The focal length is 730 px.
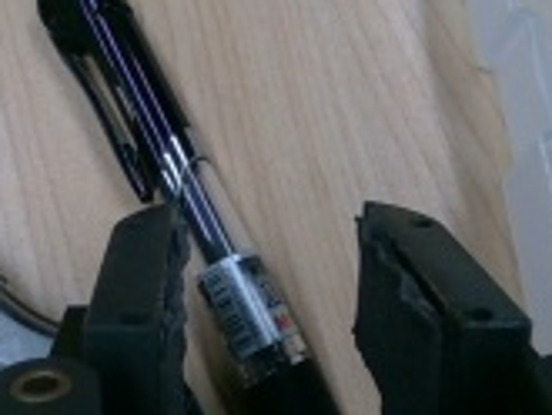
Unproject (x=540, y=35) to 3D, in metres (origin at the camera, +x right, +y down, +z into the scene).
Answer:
(0.050, -0.033, 0.143)

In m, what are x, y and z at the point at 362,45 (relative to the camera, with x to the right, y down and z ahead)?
(0.016, -0.031, 0.140)

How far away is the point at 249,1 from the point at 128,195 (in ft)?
0.149

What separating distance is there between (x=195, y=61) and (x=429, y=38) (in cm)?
4.5

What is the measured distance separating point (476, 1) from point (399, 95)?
2.6 cm

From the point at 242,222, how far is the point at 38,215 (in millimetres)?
36

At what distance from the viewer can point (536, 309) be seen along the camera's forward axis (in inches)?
5.01

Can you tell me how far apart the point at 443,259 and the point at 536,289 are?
5.4cm

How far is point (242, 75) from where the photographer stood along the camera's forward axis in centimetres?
13.7

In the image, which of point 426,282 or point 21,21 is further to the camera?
point 21,21

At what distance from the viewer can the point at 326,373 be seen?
0.400 feet

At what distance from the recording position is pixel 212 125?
5.26 inches

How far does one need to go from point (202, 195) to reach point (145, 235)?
0.038 meters

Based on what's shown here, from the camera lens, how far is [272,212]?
12.9 centimetres

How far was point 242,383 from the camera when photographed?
0.391 feet

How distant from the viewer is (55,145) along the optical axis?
5.14 inches

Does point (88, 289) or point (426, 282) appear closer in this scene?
point (426, 282)

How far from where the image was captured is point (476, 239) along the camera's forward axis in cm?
13.0

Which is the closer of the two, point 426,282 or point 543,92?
point 426,282

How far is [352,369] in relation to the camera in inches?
4.81

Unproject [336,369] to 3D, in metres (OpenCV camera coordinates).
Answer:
(0.010, 0.027, 0.122)
